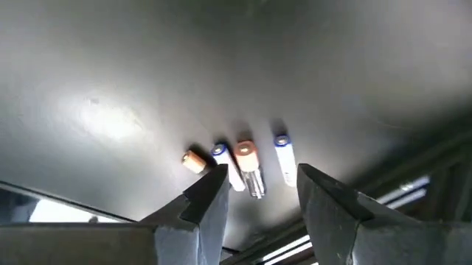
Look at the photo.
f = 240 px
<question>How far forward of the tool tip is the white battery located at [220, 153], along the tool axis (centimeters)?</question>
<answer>4.2 cm</answer>
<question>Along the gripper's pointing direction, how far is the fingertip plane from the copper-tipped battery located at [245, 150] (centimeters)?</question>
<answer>4.4 cm</answer>
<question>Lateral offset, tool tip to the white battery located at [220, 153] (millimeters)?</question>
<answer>left by 21 mm</answer>
